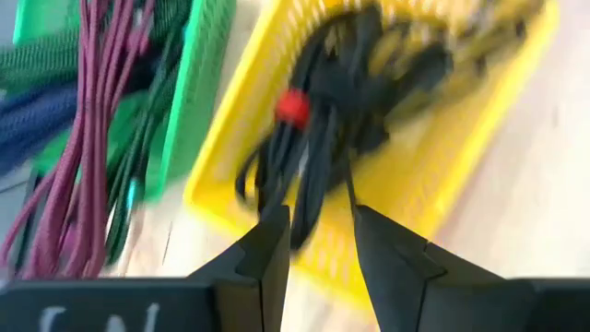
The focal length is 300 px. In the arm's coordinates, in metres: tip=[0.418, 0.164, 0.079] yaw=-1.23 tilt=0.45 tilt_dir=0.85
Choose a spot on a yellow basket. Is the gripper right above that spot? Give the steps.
Yellow basket: at (410, 178)
Going straight down, the gripper lands at: (343, 205)
Offset right in the picture: about 0.039 m
Offset up in the picture: about 0.016 m
Picture right, in the arm's axes = (cos(yaw), sin(yaw)) = (cos(-1.23), sin(-1.23)) = (0.334, -0.942)
Picture up, in the arm's axes = (-sin(yaw), cos(yaw)) = (0.942, 0.334)
Move = offset right * picture right + offset up * picture up = 0.039 * (0.334, -0.942) + 0.016 * (0.942, 0.334) = (0.028, -0.031) m
Goal = tip + move = (0.418, 0.164) + (0.028, -0.031) = (0.446, 0.133) m
Distance to move = sqrt(0.028^2 + (-0.031)^2) = 0.042 m
Lined up (within 0.02 m)? 0.042 >= 0.02, so no
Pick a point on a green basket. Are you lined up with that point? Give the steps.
Green basket: at (43, 17)
Going straight down, the gripper lands at: (343, 205)
Offset right in the picture: about -0.168 m
Offset up in the picture: about 0.112 m
Picture right, in the arm's axes = (cos(yaw), sin(yaw)) = (cos(-1.23), sin(-1.23)) = (0.334, -0.942)
Picture up, in the arm's axes = (-sin(yaw), cos(yaw)) = (0.942, 0.334)
Move = offset right * picture right + offset up * picture up = -0.168 * (0.334, -0.942) + 0.112 * (0.942, 0.334) = (0.049, 0.196) m
Goal = tip + move = (0.418, 0.164) + (0.049, 0.196) = (0.467, 0.360) m
Distance to move = sqrt(0.049^2 + 0.196^2) = 0.202 m
Lined up (within 0.02 m)? 0.202 >= 0.02, so no
